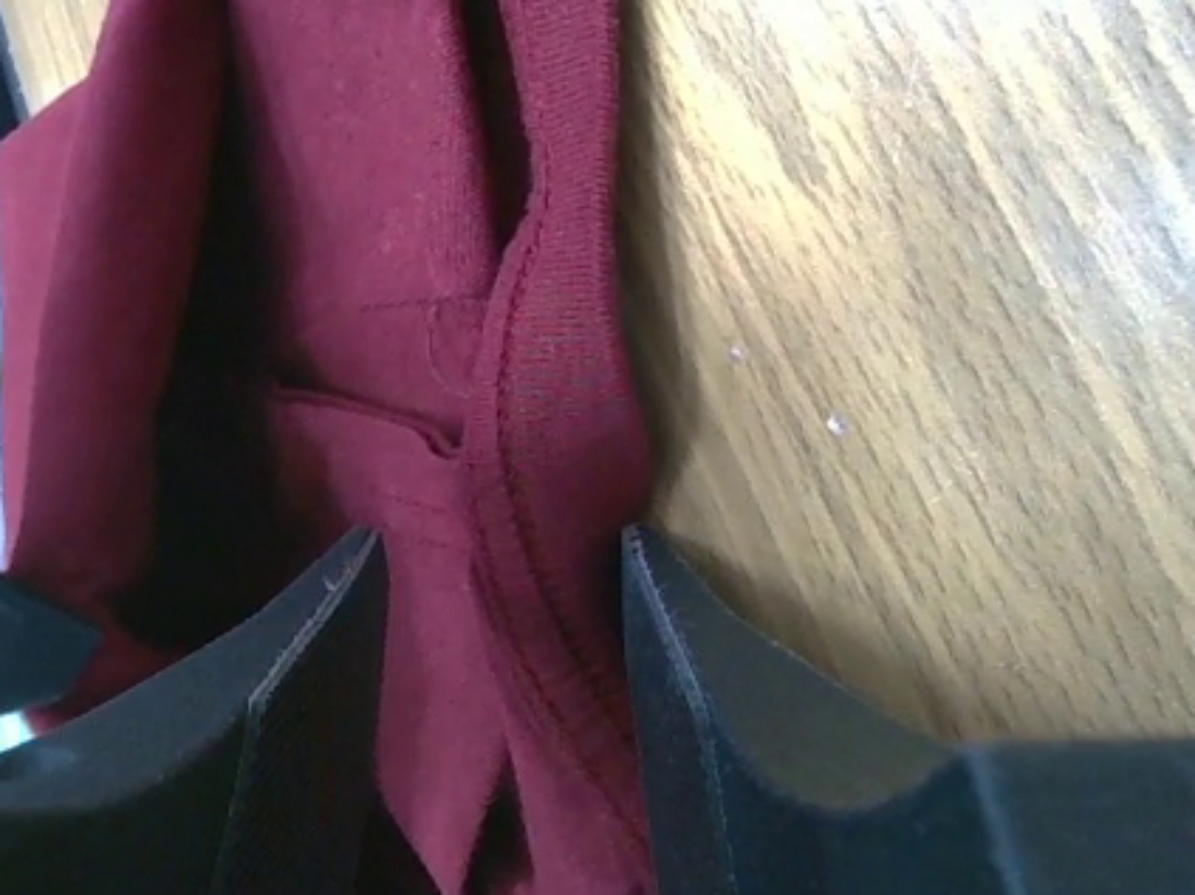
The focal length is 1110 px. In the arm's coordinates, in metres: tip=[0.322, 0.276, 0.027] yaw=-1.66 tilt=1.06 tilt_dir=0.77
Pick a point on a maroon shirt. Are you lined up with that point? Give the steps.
Maroon shirt: at (540, 376)
Where the gripper would land if lowered vertically: (502, 553)
Error right in the image ≈ 0.005 m
Error up in the image ≈ 0.025 m
Image right, in the arm's axes = (cos(yaw), sin(yaw)) = (cos(-1.66), sin(-1.66)) = (-0.089, -0.996)
Image up, in the arm's axes = (-sin(yaw), cos(yaw)) = (0.996, -0.089)
Move = error right · image right + error up · image up = 0.005 · (-0.089, -0.996) + 0.025 · (0.996, -0.089) = (0.024, -0.007) m
New position = tip + move = (0.322, 0.276) + (0.024, -0.007) = (0.346, 0.269) m
Distance to move = √(0.024² + (-0.007)²) = 0.025 m
Lined up (within 0.02 m)? 0.025 ≥ 0.02, so no
